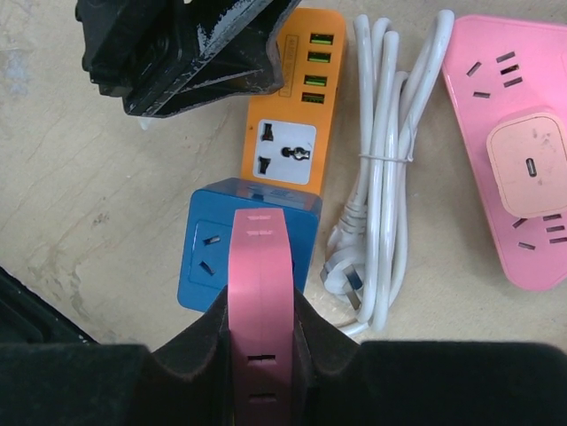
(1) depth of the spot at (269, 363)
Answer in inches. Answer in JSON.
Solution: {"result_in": 3.9}
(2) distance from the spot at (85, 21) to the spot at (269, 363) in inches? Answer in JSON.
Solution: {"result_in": 5.0}
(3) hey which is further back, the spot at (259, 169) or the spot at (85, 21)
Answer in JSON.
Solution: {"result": "spot at (259, 169)"}
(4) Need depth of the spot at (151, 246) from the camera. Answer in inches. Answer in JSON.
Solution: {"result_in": 11.1}
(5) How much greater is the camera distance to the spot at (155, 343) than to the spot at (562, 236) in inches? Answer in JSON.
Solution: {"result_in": 3.8}
